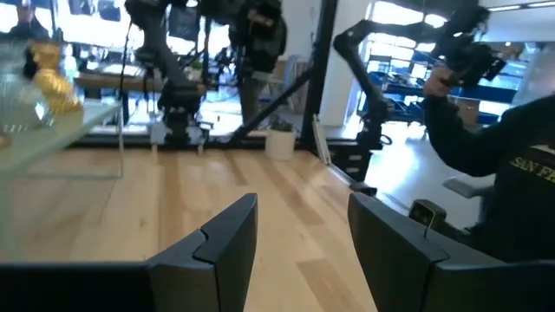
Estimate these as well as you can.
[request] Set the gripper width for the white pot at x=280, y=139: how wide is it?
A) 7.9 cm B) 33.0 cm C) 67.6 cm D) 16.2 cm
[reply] A) 7.9 cm
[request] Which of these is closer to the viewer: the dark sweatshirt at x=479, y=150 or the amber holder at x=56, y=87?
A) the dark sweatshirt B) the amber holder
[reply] B) the amber holder
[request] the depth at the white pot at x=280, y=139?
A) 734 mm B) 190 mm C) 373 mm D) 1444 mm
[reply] A) 734 mm
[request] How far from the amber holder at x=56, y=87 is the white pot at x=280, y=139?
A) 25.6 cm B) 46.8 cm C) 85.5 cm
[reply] B) 46.8 cm
